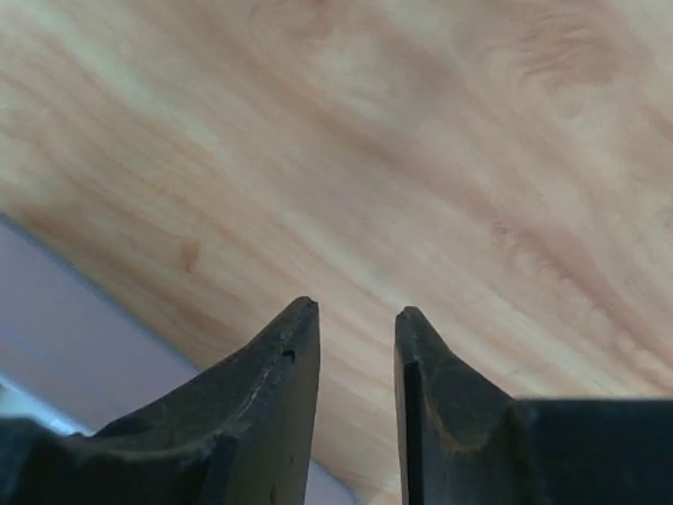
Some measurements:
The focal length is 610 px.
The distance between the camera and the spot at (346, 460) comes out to 8.7 in.
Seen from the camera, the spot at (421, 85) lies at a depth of 7.0 in.
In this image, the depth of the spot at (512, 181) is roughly 7.7 in.
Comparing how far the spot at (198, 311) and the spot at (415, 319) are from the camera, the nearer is the spot at (415, 319).
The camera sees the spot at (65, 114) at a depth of 6.2 in.
